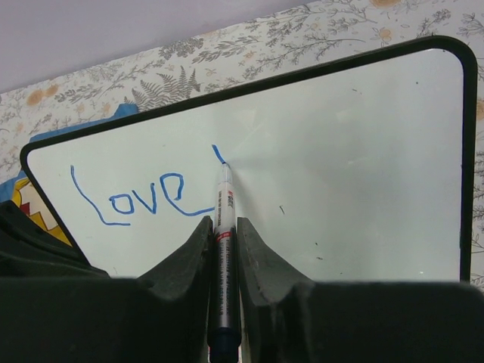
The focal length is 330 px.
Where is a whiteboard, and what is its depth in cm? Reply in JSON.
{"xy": [337, 141], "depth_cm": 18.4}
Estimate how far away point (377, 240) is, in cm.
21.2
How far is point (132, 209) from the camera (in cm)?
24.8
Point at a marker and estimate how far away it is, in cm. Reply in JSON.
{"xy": [224, 321], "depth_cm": 9.0}
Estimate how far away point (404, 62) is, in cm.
15.7
